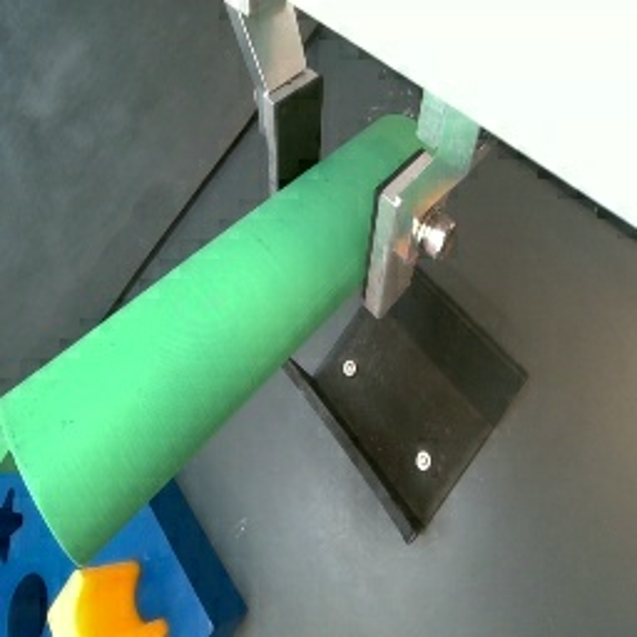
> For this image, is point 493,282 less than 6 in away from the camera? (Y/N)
N
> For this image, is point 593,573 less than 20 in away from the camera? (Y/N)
Y
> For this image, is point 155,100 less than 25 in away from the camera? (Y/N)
Y
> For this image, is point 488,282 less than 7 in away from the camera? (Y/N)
N
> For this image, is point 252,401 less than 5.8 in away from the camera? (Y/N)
N
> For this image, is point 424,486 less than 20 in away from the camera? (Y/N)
Y
